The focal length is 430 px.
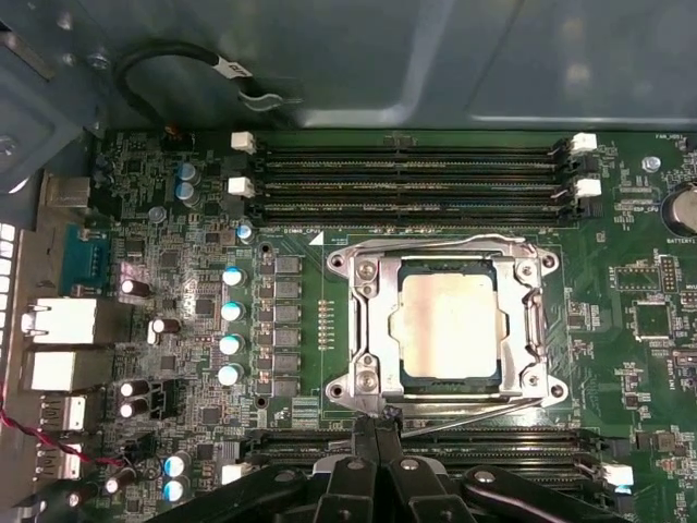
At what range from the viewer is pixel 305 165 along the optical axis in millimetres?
199

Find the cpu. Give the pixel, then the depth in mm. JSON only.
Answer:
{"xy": [448, 325], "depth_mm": 181}

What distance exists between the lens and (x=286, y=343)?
0.600 ft

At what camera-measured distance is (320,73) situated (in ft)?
0.548

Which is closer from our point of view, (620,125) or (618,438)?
(618,438)

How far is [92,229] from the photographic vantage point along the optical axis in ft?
0.631

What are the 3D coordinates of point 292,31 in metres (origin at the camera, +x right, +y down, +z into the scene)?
(-0.018, -0.079, 0.144)

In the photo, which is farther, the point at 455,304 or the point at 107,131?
the point at 107,131

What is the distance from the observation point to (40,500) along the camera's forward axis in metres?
0.161

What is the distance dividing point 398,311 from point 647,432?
0.391 ft

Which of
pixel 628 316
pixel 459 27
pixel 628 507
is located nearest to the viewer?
pixel 459 27

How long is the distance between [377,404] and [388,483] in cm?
7.3

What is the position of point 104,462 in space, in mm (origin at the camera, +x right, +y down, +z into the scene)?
(-100, 81, 176)

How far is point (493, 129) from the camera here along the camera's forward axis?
20.4cm

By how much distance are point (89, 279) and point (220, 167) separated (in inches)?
2.97

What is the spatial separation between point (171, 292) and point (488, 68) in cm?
16.0

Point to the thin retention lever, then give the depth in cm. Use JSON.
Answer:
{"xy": [463, 420], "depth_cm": 18.2}

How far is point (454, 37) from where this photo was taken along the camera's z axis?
14.4 cm

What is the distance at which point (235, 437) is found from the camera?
18.2 centimetres
